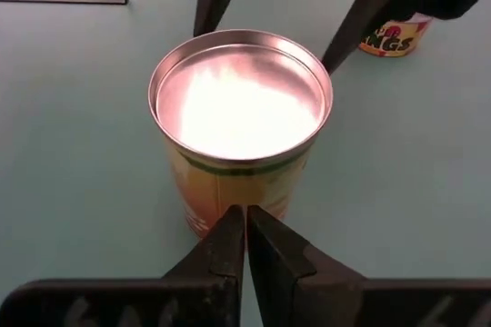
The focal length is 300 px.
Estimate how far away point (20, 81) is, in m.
0.257
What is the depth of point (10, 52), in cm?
27.8
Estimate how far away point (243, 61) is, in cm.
11.9
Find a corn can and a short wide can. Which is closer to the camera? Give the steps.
Corn can: pixel (394, 40), depth: about 24.0 cm
Short wide can: pixel (240, 89), depth: about 11.2 cm
Compare the depths: 11.2 < 24.0
Closer to the camera: short wide can
